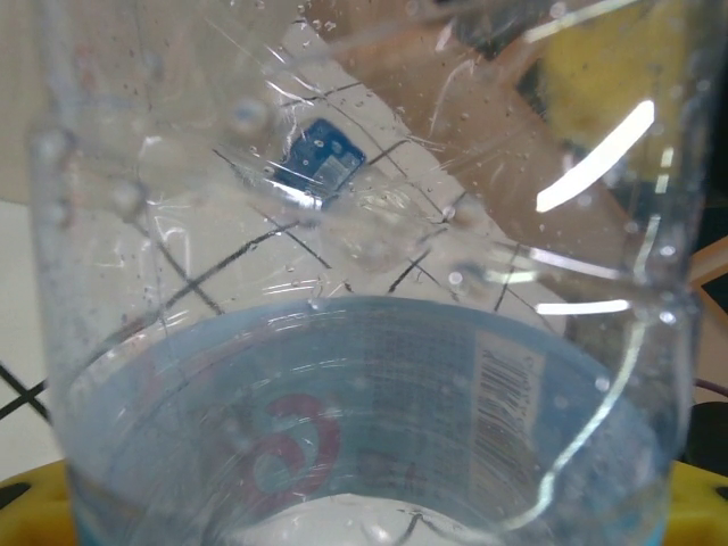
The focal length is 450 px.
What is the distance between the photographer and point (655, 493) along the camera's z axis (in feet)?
0.224

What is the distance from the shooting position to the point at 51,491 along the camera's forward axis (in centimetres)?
6.2

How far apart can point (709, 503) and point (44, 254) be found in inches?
11.38

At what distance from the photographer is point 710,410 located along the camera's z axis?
33.4cm

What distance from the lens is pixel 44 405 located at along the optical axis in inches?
7.80

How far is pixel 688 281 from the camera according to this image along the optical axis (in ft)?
1.905

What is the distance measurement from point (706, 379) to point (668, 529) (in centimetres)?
73.7

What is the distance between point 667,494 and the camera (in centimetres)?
6.5

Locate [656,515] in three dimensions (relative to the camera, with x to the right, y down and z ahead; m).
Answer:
(0.040, 0.033, 0.060)

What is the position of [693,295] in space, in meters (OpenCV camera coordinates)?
(0.437, 0.026, 0.586)

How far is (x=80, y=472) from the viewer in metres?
0.068

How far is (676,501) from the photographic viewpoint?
0.062m

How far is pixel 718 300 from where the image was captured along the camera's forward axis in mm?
576

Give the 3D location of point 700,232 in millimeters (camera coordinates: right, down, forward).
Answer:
(417, -53, 549)
